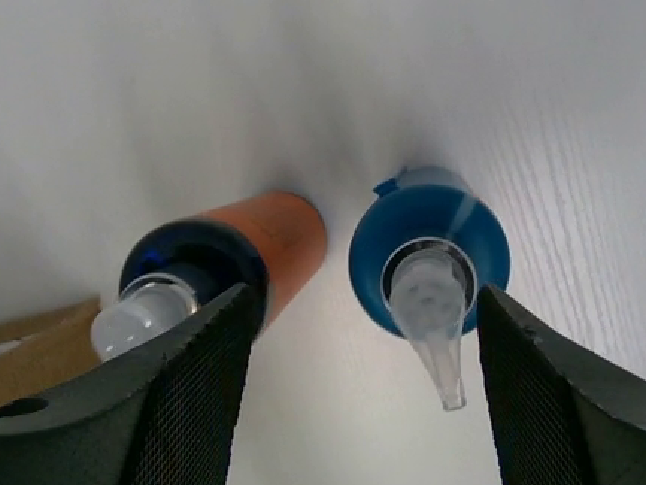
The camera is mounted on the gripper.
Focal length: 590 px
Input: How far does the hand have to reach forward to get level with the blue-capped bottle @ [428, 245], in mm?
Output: Around 19 millimetres to go.
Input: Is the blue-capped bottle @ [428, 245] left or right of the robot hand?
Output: Going by the photo, right.
